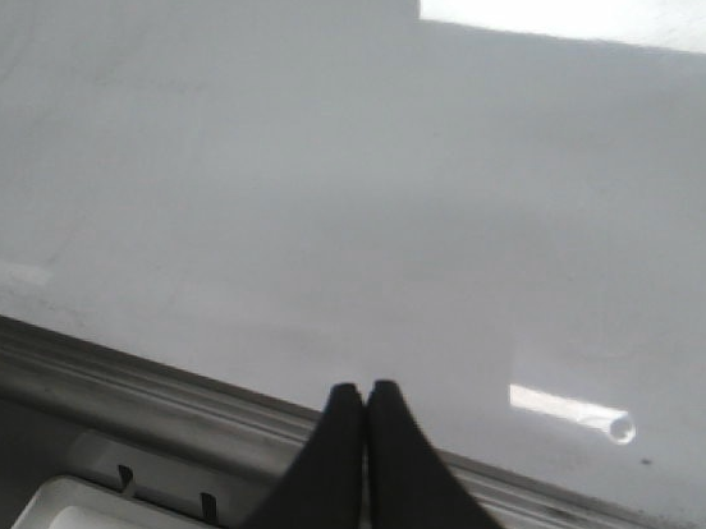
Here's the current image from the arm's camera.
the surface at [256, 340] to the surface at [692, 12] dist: 6.7 inches
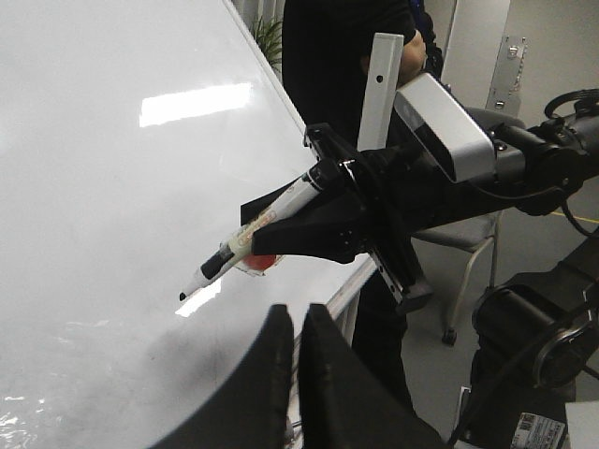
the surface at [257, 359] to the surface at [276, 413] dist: 0.7 inches
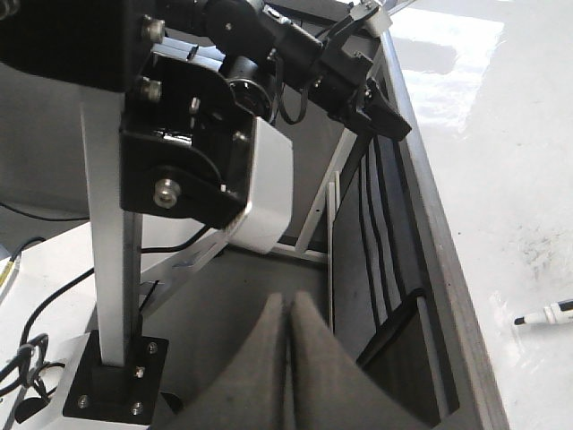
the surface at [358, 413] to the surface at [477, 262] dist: 14.8 inches
